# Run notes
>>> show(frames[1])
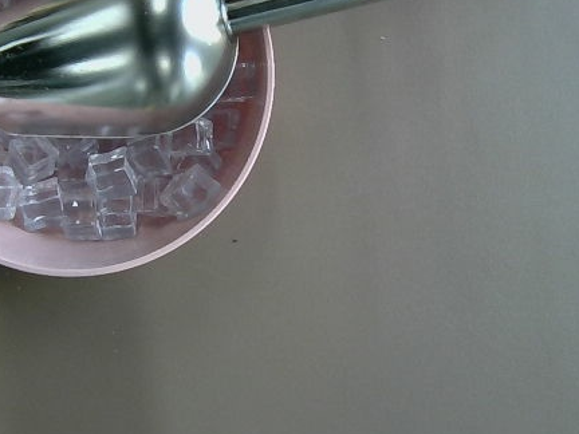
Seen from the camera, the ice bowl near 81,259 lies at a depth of 31.8 cm.
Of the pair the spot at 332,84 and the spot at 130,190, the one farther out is the spot at 332,84.
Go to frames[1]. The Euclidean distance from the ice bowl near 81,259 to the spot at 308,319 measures 15.7 cm.
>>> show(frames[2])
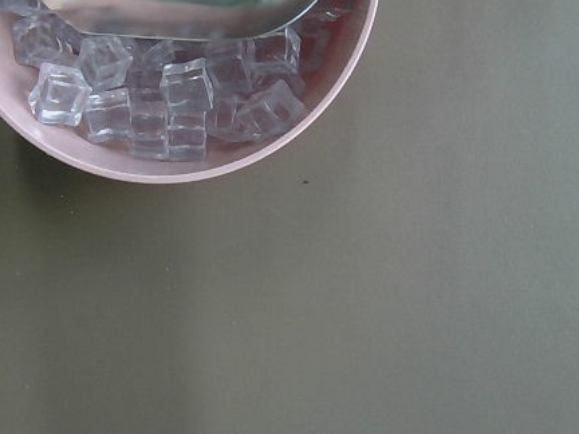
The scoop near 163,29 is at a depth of 29.6 cm.
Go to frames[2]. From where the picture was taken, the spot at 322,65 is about 31.6 cm away.
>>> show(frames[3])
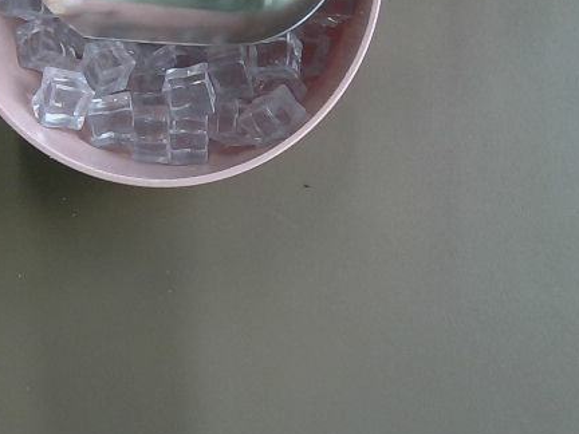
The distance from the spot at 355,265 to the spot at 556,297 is 12.1 cm.
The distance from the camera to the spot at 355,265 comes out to 37.8 cm.
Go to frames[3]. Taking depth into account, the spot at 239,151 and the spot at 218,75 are 4.0 cm apart.
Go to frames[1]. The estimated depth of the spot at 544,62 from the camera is 42.3 cm.
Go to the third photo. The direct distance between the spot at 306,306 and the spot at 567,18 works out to 23.5 cm.
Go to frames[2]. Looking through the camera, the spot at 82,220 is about 36.8 cm away.
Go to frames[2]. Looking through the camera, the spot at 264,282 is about 37.3 cm away.
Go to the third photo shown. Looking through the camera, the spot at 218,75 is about 31.1 cm away.
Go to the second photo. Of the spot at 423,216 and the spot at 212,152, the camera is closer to the spot at 212,152.
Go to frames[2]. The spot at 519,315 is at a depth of 38.1 cm.
